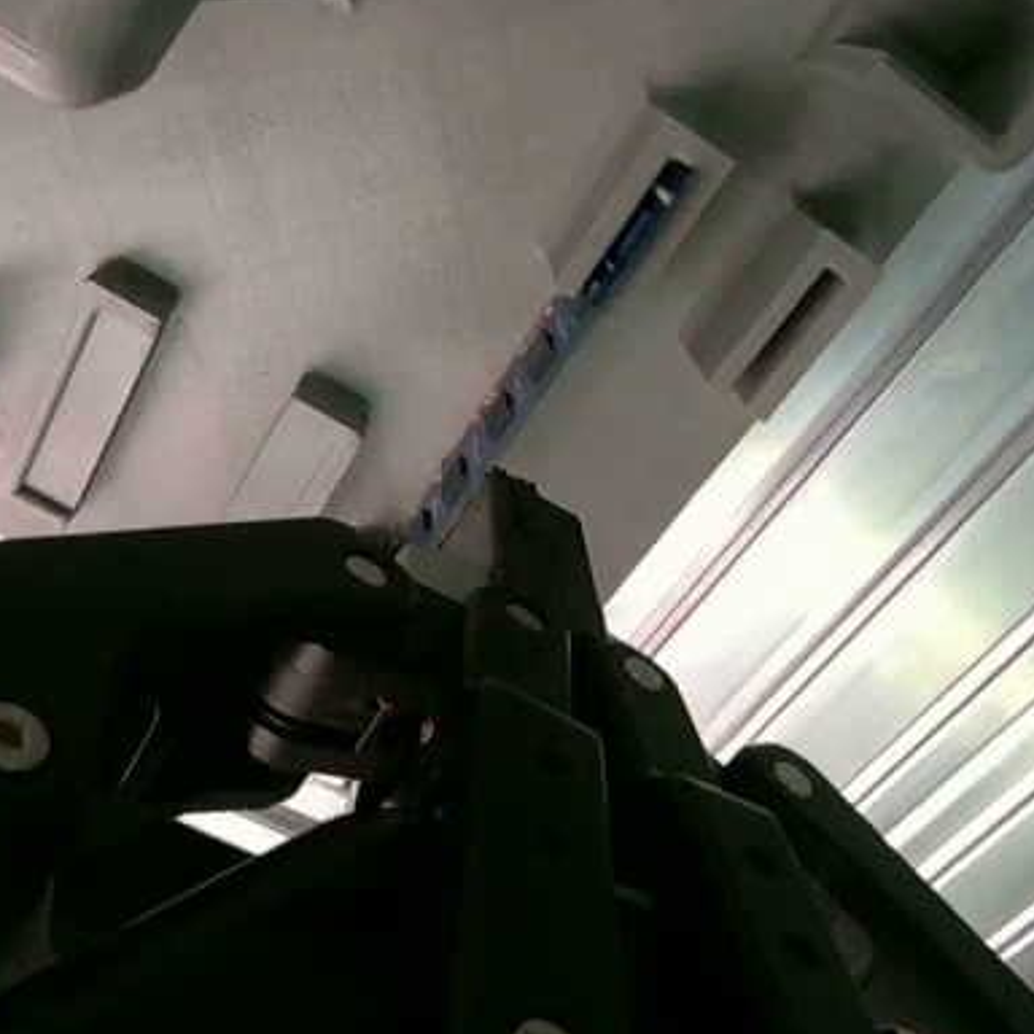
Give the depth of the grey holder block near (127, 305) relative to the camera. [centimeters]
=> 21.5 cm.
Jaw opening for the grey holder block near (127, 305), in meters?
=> 0.016 m.
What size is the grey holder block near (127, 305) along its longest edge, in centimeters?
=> 5.9 cm.
